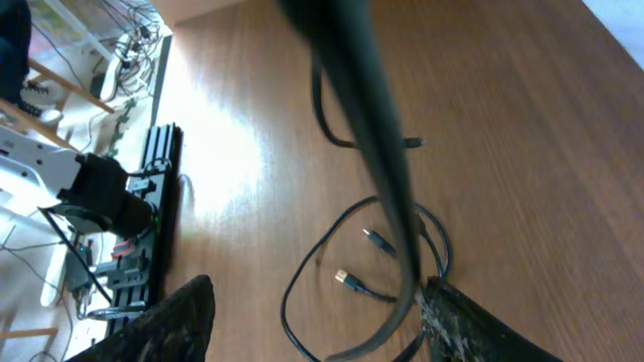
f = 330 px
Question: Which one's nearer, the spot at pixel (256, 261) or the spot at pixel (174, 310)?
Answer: spot at pixel (174, 310)

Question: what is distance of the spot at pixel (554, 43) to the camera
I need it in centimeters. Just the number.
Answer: 52.4

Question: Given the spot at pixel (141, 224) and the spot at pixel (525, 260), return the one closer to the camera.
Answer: spot at pixel (525, 260)

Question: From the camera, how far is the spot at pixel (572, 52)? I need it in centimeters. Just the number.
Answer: 50.8

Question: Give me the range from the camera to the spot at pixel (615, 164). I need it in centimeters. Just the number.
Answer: 41.4

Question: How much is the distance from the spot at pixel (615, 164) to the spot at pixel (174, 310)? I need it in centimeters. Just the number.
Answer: 53.7

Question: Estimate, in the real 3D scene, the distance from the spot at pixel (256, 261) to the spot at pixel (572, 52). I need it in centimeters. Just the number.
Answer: 58.2

